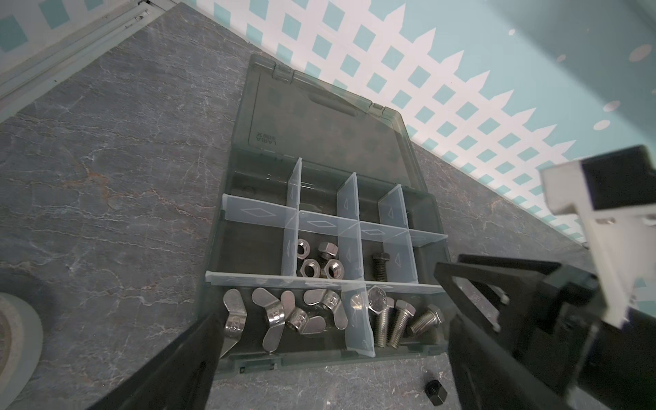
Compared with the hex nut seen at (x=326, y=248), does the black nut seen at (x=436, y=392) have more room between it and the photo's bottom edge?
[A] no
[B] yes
A
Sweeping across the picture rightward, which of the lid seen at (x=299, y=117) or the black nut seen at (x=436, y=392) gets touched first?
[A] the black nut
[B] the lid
B
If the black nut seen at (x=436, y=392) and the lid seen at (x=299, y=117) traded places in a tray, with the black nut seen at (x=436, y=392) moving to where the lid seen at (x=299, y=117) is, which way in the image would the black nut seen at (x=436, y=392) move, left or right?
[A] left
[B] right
A
